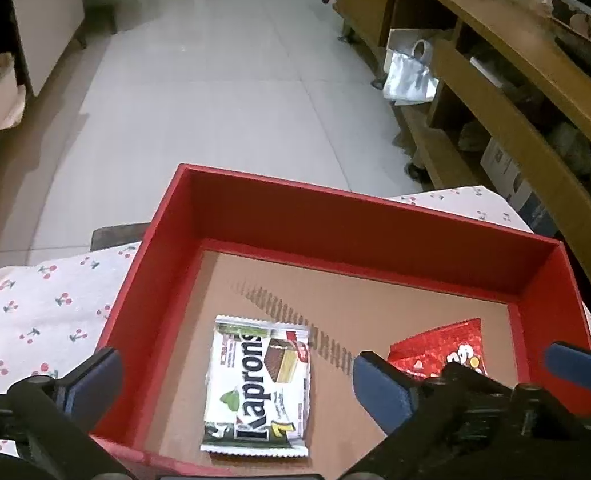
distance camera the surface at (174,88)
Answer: 41.1 inches.
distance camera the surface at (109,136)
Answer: 34.3 inches.
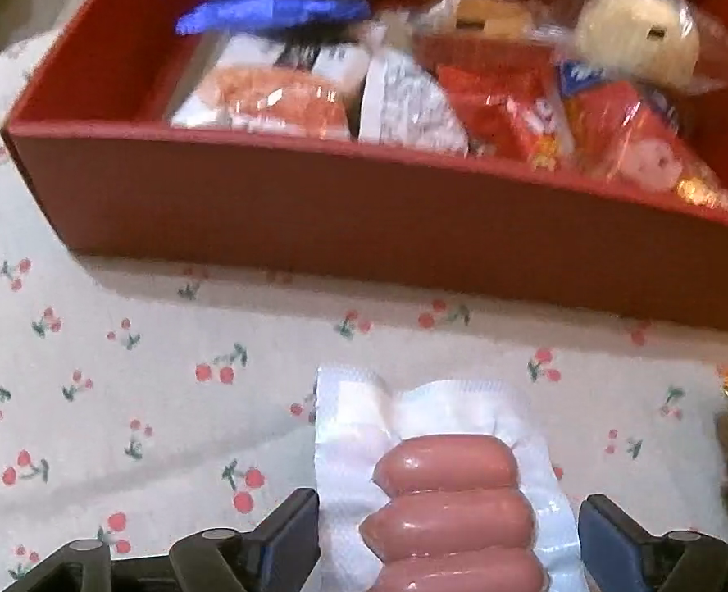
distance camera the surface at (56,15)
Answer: 30.2 inches.
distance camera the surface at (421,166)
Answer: 6.5 inches.
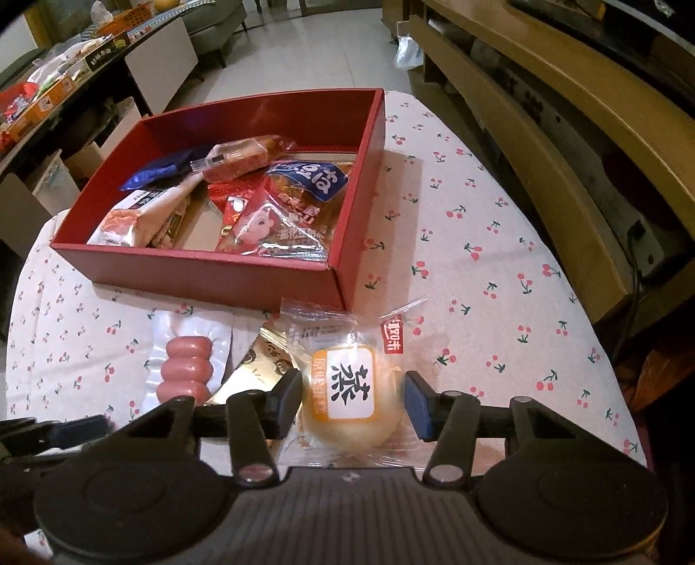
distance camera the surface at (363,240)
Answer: 9.3 inches.
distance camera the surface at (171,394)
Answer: 7.4 inches.
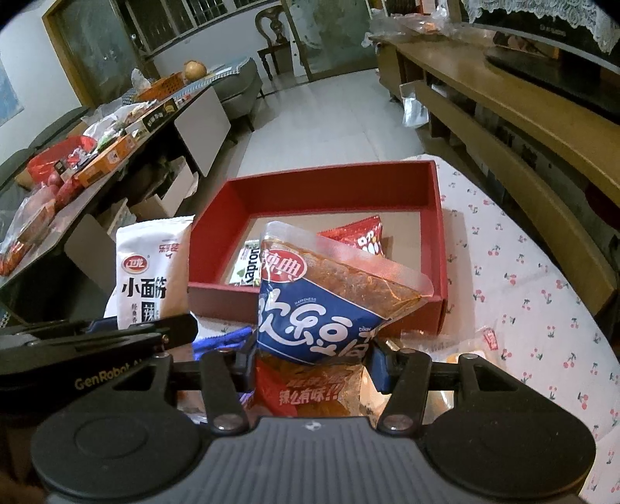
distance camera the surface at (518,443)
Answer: 1.6 inches.
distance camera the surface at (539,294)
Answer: 8.9 inches.
